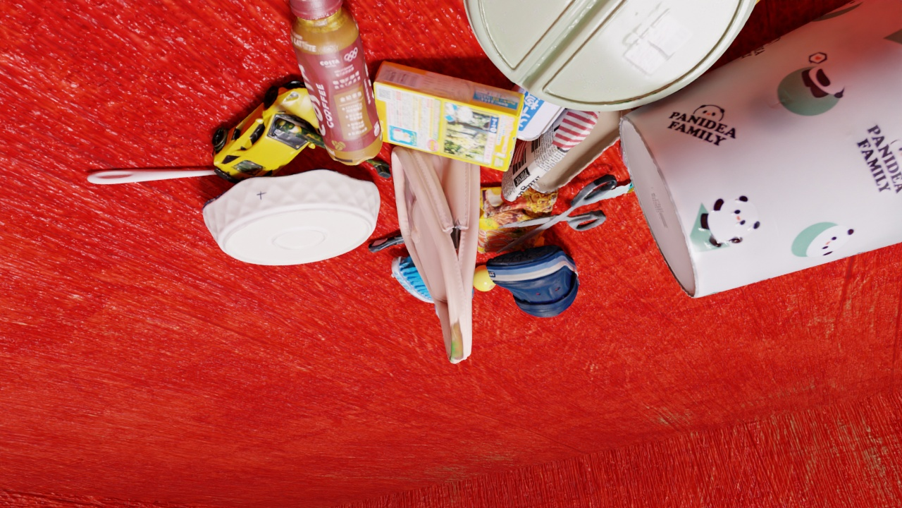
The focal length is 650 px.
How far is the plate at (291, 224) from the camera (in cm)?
76.4
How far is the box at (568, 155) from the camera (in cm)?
69.2
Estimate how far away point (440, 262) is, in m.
0.670
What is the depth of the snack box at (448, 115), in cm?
62.9
